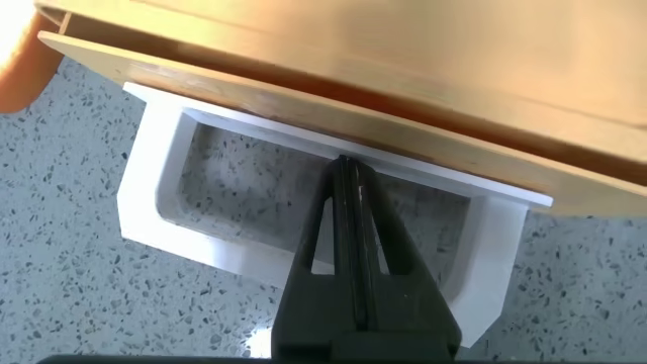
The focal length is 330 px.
The white handle near column 151, row 197 is at a depth of twelve centimetres.
The camera is separated from the spot at pixel column 390, row 63 by nine centimetres.
When the spot at pixel column 167, row 342 and the spot at pixel column 257, row 70 are compared by camera distance, the farther is the spot at pixel column 167, row 342.
The camera is separated from the spot at pixel column 311, row 76 by eight centimetres.
Of the spot at pixel column 369, row 91 and the spot at pixel column 442, row 235, the more distant from the viewpoint is the spot at pixel column 442, row 235.
The scene depth at the spot at pixel column 192, row 151 is seventeen centimetres.
The segment joining the white handle near column 151, row 197 and the spot at pixel column 390, row 63 has a length of ten centimetres.
